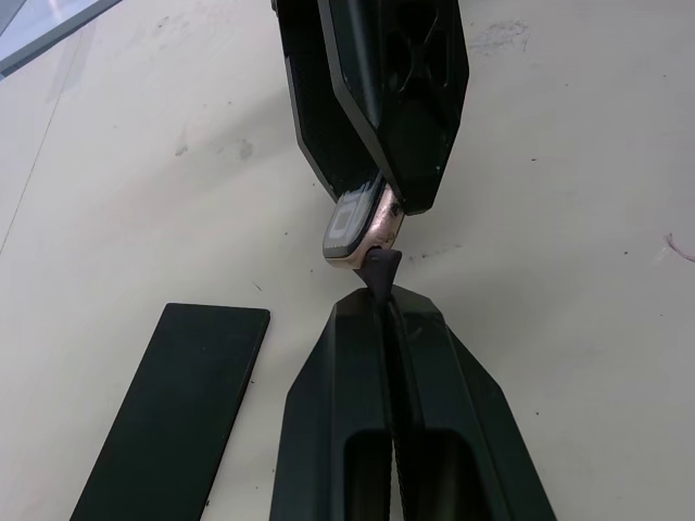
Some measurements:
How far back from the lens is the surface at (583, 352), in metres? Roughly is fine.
The surface at (583, 352) sits 0.11 m from the camera.

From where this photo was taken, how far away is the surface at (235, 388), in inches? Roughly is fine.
The distance from the camera to the surface at (235, 388) is 6 in.

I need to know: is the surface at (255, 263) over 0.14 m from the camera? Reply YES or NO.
YES

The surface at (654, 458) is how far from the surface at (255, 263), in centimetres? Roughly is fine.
From the surface at (255, 263) to the surface at (654, 458) it is 15 cm.

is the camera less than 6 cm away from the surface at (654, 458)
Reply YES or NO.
NO

